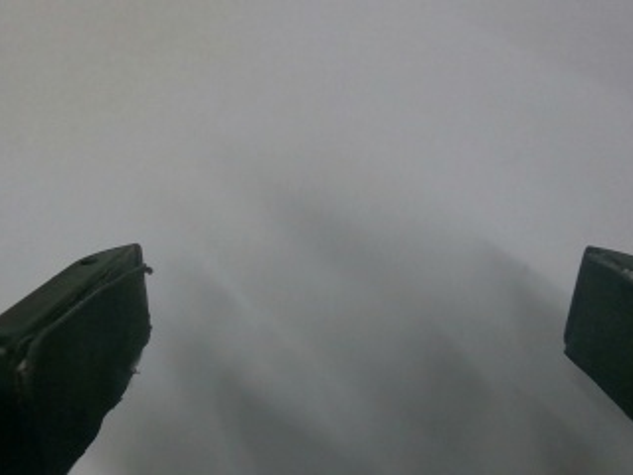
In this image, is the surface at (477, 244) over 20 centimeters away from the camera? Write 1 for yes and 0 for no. 0
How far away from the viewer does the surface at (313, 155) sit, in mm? 155 millimeters
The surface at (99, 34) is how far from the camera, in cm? 18.9 centimeters
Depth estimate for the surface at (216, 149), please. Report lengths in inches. 6.2 inches
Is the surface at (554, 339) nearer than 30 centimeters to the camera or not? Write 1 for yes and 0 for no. 1
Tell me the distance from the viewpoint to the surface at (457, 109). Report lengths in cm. 16.6 centimeters
